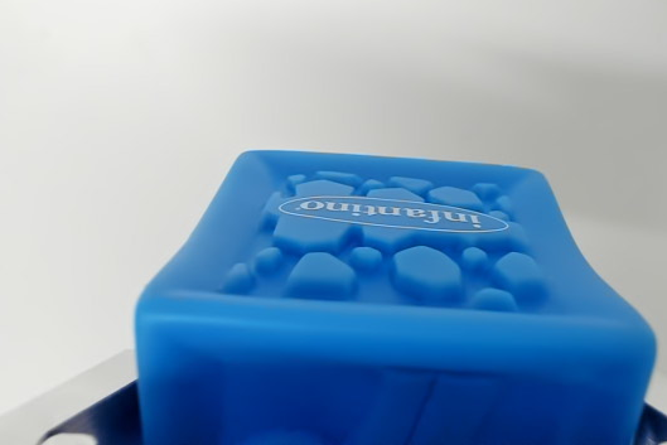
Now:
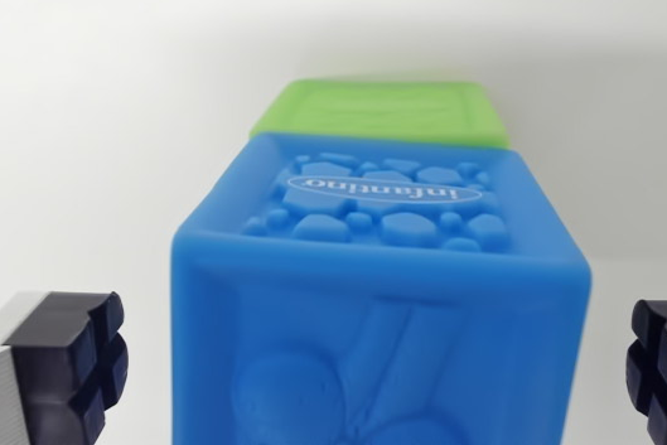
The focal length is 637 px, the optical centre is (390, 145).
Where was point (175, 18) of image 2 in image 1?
out of view
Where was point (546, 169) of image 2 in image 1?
out of view
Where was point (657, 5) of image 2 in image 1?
out of view
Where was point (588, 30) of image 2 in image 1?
out of view
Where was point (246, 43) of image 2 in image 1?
out of view
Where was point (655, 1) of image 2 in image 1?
out of view
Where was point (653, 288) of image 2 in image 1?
out of view
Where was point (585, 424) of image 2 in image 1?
out of view
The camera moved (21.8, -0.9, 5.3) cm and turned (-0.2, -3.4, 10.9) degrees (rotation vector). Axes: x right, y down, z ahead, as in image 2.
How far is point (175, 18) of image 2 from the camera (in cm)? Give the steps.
In image 1: out of view, so can't triangulate
Depth ≈ 17.0 cm
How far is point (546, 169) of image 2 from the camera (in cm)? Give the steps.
In image 1: out of view, so can't triangulate
Depth ≈ 18.2 cm
